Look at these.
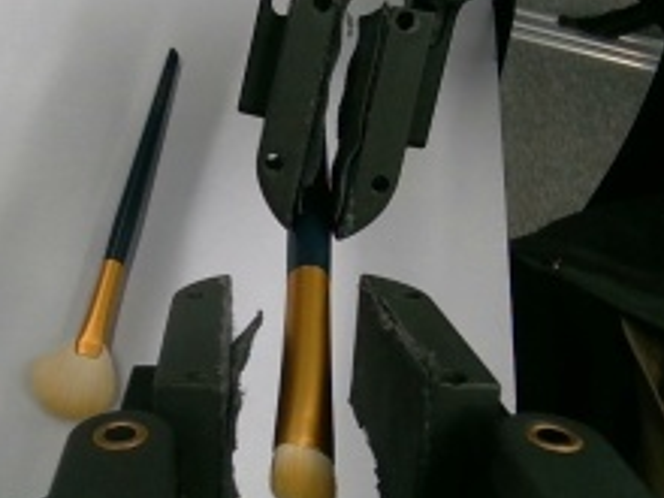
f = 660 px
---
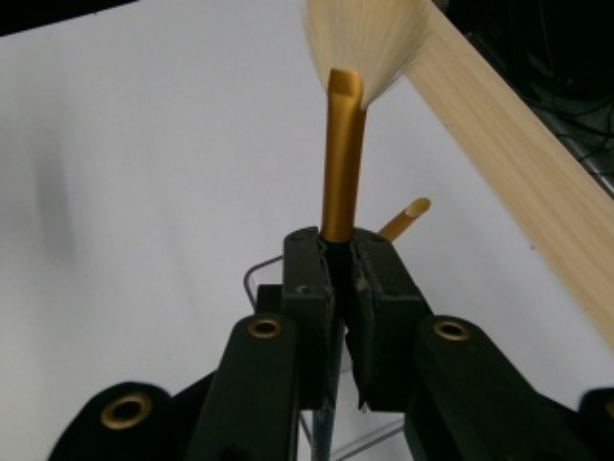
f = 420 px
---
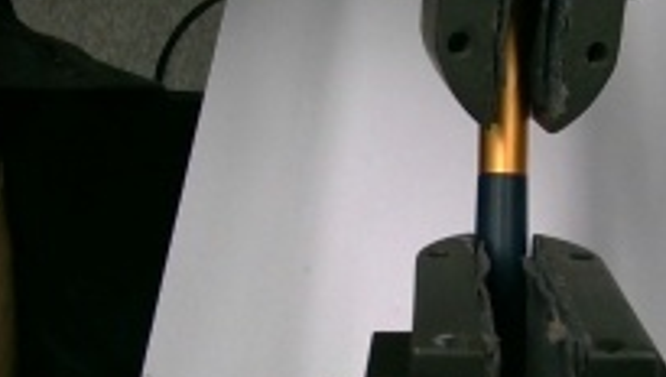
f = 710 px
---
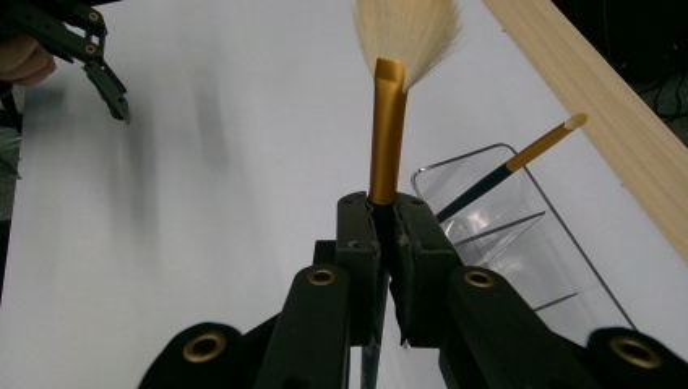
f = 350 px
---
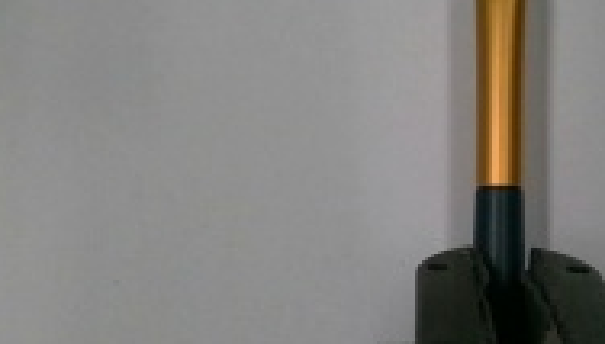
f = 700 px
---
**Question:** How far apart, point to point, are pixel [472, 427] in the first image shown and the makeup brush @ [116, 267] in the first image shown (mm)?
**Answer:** about 168 mm

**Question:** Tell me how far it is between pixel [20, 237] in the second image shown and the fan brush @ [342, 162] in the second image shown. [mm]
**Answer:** about 317 mm

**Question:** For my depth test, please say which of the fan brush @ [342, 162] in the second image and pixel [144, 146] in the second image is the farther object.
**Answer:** pixel [144, 146] in the second image

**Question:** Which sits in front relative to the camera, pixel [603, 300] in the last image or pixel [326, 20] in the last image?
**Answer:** pixel [603, 300] in the last image

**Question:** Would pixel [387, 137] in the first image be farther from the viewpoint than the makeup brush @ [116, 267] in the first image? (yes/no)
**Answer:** no

